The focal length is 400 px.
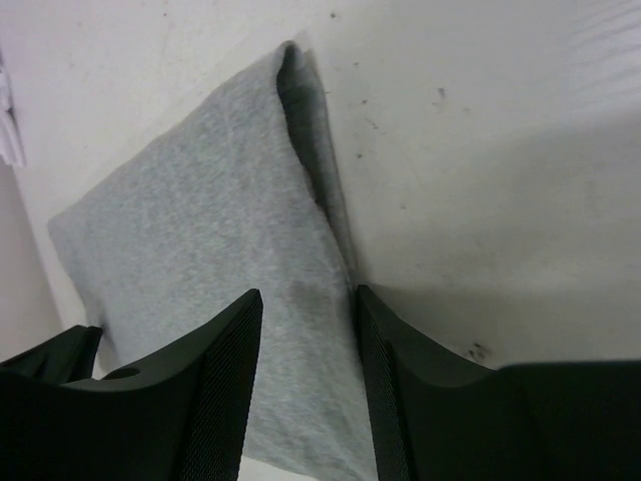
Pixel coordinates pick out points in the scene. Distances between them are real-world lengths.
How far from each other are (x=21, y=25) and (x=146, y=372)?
47.6 cm

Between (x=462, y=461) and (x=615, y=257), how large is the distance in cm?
6.9

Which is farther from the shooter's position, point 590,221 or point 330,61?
point 330,61

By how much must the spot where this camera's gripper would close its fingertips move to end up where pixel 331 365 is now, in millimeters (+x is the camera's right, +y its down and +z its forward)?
(9, 31, 15)

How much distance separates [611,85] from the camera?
0.09 meters

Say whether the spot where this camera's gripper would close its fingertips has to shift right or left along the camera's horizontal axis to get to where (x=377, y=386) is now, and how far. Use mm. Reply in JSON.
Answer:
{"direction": "right", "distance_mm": 20}

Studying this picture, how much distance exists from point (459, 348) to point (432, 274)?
26 mm

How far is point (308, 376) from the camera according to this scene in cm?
17.5

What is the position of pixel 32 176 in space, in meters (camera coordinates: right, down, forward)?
(-0.396, -0.092, 0.531)

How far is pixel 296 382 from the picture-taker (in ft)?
0.59

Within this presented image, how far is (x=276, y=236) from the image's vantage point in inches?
6.54

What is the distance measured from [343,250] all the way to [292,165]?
0.04m

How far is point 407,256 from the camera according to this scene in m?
0.13

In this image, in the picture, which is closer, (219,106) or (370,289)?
(370,289)

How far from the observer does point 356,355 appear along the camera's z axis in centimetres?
15.3

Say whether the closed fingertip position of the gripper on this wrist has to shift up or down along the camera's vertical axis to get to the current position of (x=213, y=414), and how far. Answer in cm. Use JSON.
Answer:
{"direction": "down", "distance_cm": 2.0}

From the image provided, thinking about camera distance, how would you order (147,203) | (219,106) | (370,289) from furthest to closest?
(147,203), (219,106), (370,289)

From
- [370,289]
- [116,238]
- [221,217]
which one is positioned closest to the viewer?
[370,289]

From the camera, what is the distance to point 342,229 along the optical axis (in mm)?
150

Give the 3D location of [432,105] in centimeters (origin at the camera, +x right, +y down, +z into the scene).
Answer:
(3.2, -4.0, 11.4)

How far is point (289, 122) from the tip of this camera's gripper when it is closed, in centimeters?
6.6

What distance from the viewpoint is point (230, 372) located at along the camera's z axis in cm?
10.6

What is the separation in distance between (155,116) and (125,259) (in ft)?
0.41

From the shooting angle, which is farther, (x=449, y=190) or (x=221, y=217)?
(x=221, y=217)

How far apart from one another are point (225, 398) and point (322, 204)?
7.9 centimetres

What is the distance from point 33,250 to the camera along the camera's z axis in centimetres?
69.2

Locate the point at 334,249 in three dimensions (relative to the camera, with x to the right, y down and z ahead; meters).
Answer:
(0.004, 0.002, 0.150)
